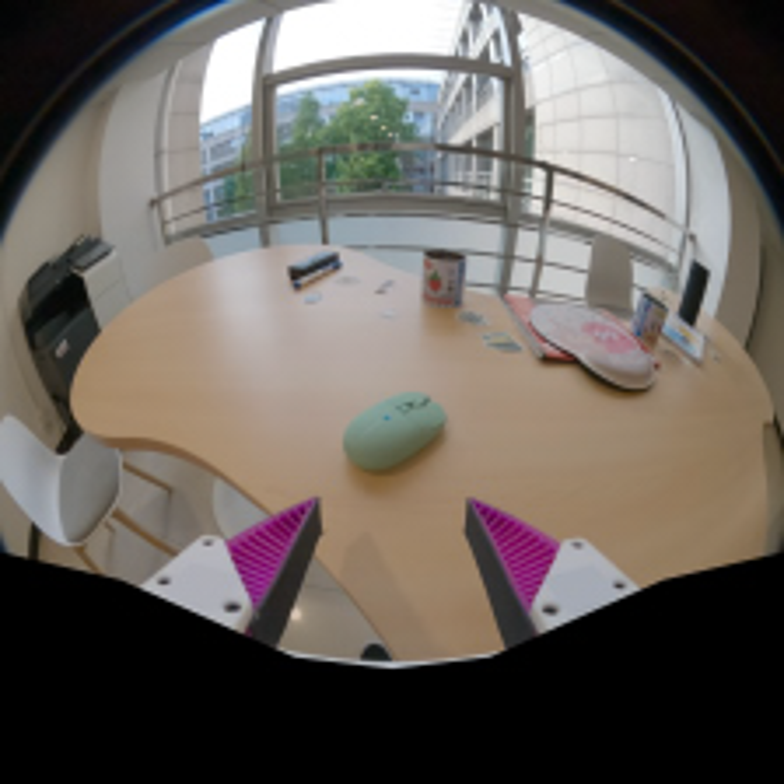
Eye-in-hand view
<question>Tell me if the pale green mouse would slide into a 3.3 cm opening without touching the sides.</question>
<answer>No.</answer>
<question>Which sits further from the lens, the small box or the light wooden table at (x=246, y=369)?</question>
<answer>The small box.</answer>
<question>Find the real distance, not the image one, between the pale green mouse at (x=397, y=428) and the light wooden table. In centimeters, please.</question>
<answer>Around 23.2 cm.</answer>
